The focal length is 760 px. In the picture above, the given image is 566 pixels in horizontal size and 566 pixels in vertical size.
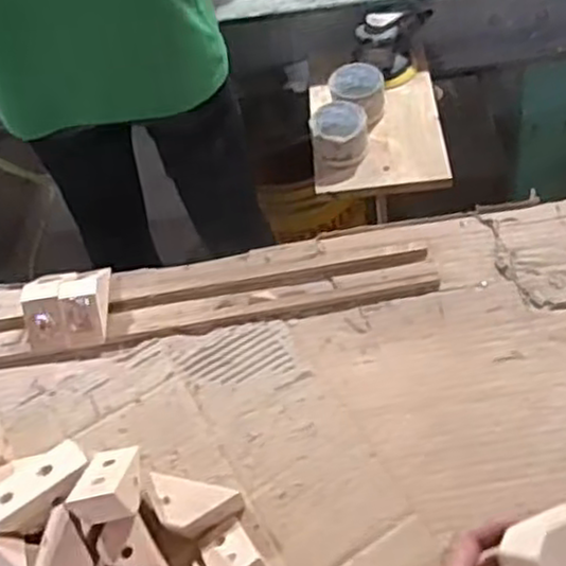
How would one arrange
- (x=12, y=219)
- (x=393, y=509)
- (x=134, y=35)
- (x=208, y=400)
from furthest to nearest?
(x=12, y=219)
(x=134, y=35)
(x=208, y=400)
(x=393, y=509)

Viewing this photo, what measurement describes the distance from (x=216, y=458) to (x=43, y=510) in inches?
5.33

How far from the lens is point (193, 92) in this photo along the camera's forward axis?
979 millimetres

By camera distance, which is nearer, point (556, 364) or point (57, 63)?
point (556, 364)

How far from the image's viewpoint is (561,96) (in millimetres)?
1313

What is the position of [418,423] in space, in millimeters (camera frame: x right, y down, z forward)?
(115, 118, 647)

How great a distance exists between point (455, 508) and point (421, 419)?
0.252ft

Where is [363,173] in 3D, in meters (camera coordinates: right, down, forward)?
(0.115, -0.158, 1.072)

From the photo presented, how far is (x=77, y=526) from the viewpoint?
0.58 m

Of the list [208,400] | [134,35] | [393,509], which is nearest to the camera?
[393,509]

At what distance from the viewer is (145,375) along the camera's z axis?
0.71m

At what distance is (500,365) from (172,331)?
0.30 meters

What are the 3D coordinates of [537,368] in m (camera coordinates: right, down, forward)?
(0.223, 0.074, 0.653)

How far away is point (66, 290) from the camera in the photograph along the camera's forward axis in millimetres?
733

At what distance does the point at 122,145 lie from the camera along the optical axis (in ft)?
3.80

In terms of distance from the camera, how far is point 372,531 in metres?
0.61

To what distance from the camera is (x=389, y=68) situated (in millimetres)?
1173

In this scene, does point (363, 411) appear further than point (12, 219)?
No

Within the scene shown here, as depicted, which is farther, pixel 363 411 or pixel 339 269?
pixel 339 269

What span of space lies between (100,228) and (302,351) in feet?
2.29

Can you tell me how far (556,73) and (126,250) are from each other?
2.678 feet

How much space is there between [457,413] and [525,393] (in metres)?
0.06

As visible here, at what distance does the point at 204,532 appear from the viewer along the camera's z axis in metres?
0.62
